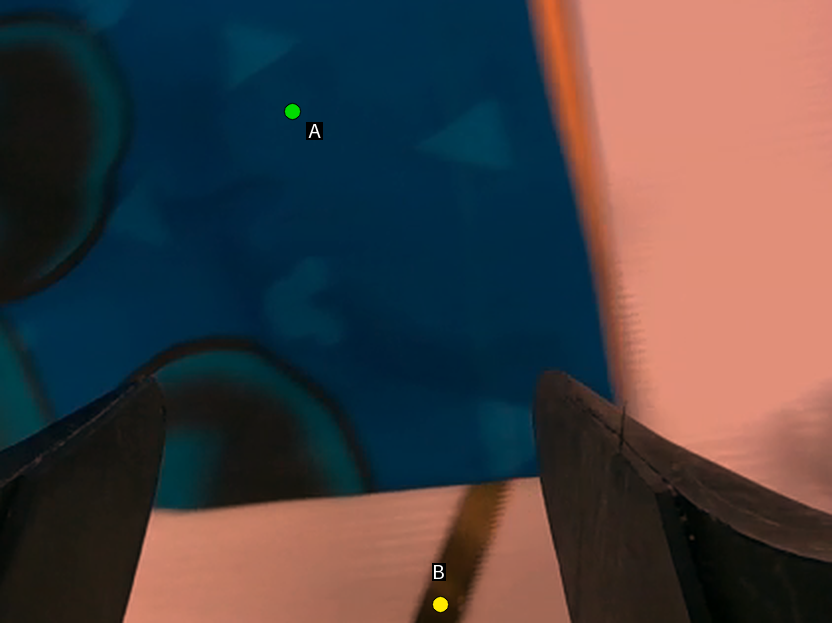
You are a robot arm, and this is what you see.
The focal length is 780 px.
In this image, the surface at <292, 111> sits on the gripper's left.
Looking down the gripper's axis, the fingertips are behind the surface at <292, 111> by 18.9 cm.
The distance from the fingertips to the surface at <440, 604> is 16.4 cm.
